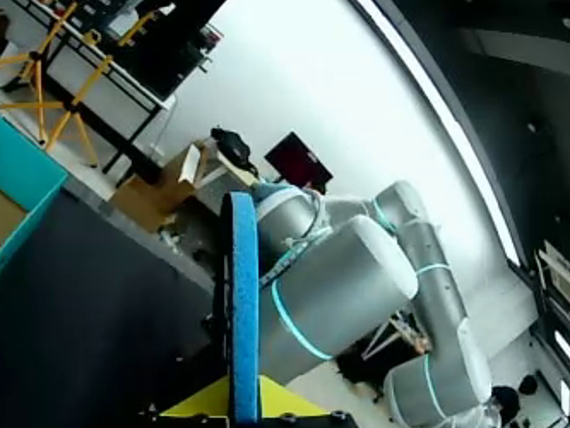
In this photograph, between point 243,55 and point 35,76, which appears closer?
point 35,76

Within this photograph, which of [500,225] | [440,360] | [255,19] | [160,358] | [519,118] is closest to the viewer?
[440,360]

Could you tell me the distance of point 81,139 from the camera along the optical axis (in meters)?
2.67

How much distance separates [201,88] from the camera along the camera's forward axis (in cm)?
295.6

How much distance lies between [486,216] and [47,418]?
4.63m

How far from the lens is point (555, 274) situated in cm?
317.9

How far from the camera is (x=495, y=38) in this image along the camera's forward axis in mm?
2139

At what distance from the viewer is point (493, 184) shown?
332.8 cm

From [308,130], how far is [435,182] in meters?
1.54

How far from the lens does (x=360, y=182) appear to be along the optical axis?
3582mm

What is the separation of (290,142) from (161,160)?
119.5 cm

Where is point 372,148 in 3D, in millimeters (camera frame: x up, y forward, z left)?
(648, 3443, -859)

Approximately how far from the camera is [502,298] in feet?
14.23

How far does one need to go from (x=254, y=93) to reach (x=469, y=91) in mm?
1981

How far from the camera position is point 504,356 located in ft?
15.75

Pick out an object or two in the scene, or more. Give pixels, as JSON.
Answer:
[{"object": "insole", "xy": [247, 319]}]

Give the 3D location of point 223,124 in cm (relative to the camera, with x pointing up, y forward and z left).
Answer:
(80.7, 313.2, 53.7)
